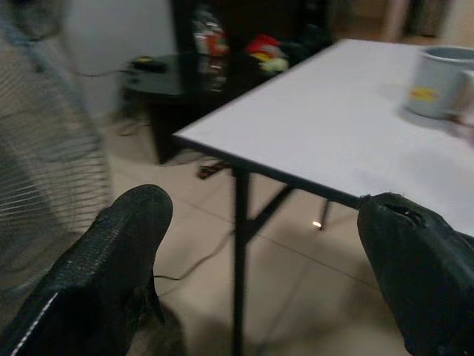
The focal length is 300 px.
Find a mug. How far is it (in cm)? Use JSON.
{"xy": [442, 81], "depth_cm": 37.5}
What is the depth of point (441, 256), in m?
0.064
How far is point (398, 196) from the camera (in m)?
0.090
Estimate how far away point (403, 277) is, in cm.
7.5
